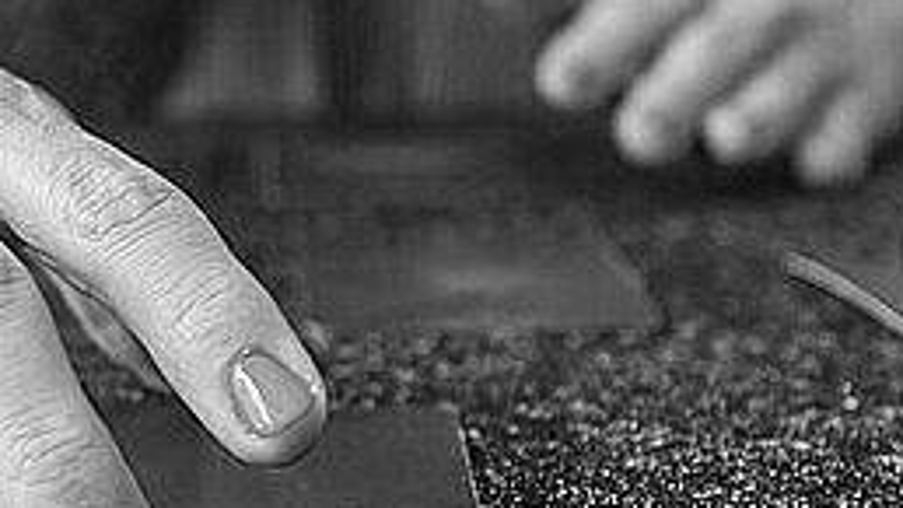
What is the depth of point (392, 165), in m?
0.724
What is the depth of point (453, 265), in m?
0.562
